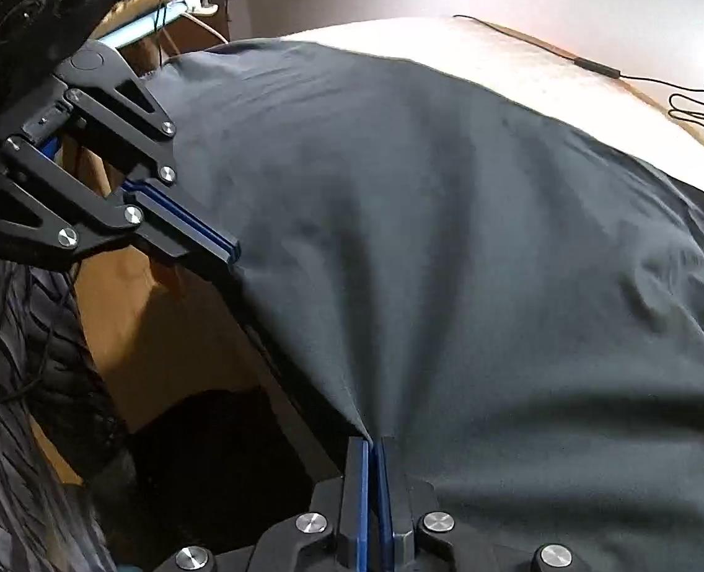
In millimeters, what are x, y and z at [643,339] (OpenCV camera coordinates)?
(126, 18, 129)

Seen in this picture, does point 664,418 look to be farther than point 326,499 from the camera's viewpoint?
Yes

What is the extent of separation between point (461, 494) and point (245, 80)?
1.078ft

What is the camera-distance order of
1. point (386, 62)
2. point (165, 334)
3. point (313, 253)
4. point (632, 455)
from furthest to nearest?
1. point (165, 334)
2. point (386, 62)
3. point (313, 253)
4. point (632, 455)

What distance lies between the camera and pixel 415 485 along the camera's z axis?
0.274 feet

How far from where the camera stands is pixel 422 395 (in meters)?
0.124

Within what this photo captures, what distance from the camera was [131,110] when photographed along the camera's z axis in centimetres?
11.0

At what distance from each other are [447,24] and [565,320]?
0.544m

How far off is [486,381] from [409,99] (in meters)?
0.208

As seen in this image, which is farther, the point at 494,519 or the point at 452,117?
the point at 452,117

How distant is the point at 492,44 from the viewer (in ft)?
1.382

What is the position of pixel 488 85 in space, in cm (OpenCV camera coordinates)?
(13.4, -21.0, 33.5)

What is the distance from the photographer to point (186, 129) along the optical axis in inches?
9.37

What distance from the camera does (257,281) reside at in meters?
0.154

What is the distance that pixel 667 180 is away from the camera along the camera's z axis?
18.5 centimetres

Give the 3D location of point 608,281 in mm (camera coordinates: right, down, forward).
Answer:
(117, -7, 147)

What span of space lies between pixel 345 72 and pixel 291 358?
253mm

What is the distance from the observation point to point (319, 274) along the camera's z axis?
0.158 m

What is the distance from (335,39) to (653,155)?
0.396 m

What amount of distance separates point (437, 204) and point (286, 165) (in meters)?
0.085

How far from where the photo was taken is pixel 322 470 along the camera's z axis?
13.0cm

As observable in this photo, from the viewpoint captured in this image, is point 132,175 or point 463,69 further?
point 463,69

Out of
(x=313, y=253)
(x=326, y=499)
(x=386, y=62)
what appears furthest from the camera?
(x=386, y=62)
